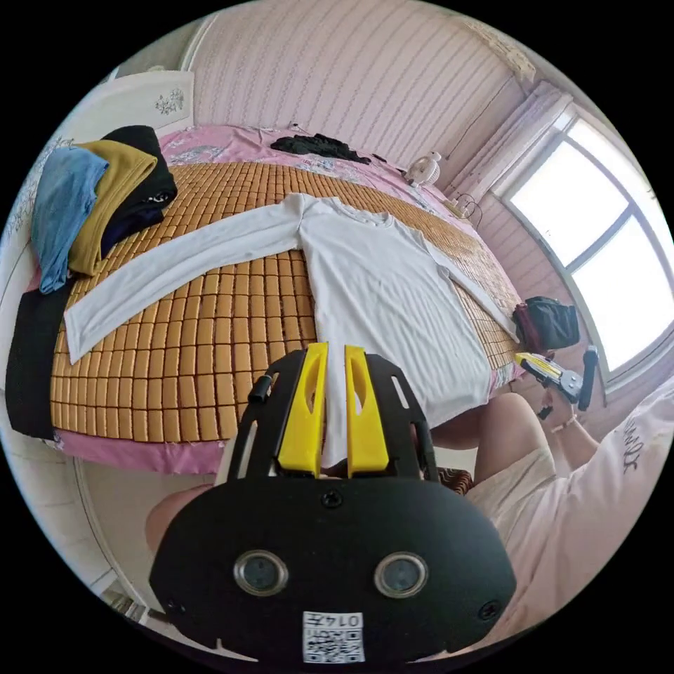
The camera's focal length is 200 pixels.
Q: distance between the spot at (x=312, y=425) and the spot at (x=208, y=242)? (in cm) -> The actual distance between the spot at (x=312, y=425) and the spot at (x=208, y=242) is close to 42.5 cm.
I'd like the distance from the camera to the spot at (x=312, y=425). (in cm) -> The distance from the camera to the spot at (x=312, y=425) is 7.3 cm.
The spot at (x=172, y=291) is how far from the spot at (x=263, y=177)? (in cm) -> Measured in 3D, the distance from the spot at (x=263, y=177) to the spot at (x=172, y=291) is 54.2 cm.
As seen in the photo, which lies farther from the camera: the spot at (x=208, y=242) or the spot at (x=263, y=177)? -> Measured from the camera, the farther of the spot at (x=208, y=242) and the spot at (x=263, y=177) is the spot at (x=263, y=177).
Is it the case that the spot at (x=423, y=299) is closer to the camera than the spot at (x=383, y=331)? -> nope
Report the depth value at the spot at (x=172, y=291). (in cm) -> The depth at the spot at (x=172, y=291) is 25.6 cm.
